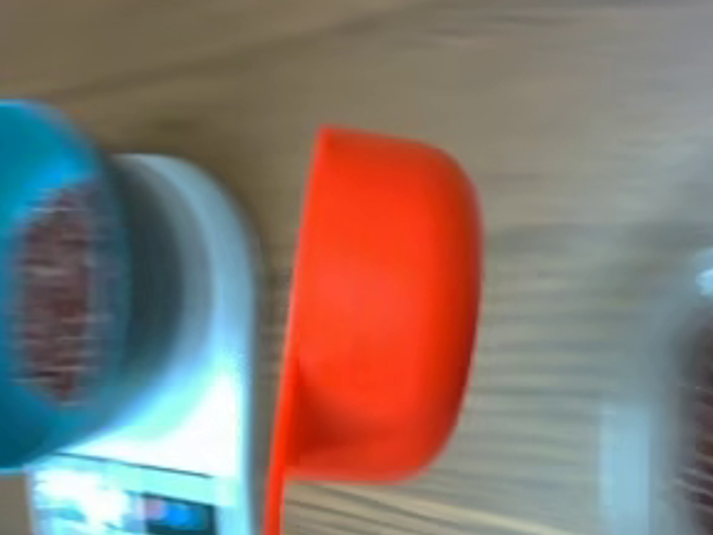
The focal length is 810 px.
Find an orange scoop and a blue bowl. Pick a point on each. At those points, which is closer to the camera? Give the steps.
Orange scoop: at (384, 298), depth ≈ 11.9 cm
Blue bowl: at (6, 154), depth ≈ 39.5 cm
Depths: 11.9 < 39.5
Closer to the camera: orange scoop
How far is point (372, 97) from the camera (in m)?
0.362
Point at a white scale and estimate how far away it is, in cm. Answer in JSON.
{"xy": [142, 494], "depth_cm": 42.1}
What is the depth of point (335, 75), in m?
0.373
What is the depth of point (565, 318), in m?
0.312
